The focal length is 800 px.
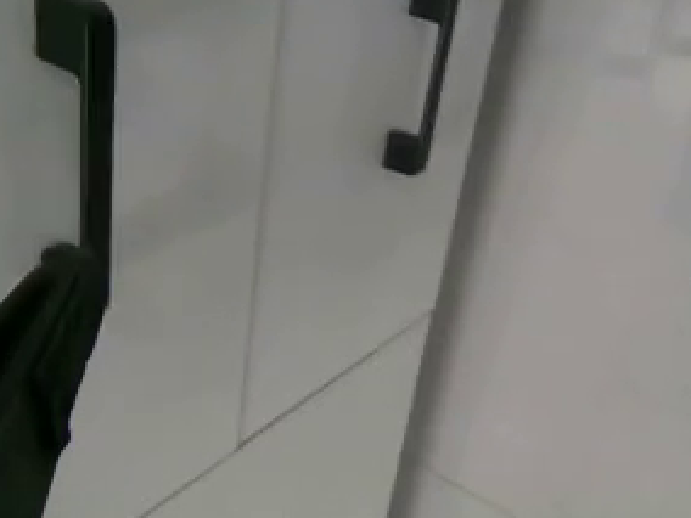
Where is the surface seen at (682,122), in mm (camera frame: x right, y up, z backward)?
(228, 91, -538)

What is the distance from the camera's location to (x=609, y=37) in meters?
0.55

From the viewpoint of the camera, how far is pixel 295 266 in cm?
35.2

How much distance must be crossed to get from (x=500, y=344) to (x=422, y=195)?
275mm

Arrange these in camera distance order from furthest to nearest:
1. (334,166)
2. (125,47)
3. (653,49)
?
(653,49)
(334,166)
(125,47)

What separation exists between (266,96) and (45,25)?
0.10 metres

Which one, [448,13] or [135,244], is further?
[448,13]

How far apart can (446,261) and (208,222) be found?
19.9cm

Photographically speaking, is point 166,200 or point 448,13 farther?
point 448,13

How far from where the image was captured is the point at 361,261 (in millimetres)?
393

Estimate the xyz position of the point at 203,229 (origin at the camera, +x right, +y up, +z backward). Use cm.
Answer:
(-5.3, 1.0, -30.0)

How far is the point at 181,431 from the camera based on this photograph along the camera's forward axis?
13.02 inches

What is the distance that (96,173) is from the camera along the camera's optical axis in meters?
0.24

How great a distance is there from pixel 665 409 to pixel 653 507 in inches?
3.46

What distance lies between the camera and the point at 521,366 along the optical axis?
0.66 m

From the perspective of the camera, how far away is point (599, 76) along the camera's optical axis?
56.1cm

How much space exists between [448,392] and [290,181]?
0.26m

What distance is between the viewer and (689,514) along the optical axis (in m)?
0.60

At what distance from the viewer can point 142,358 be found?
0.30 meters

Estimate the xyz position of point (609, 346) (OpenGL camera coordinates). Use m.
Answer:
(0.205, -0.069, -0.608)

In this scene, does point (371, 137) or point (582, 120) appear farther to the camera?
point (582, 120)

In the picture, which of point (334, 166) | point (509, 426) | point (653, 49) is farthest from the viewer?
point (509, 426)

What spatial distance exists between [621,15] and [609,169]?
0.340ft
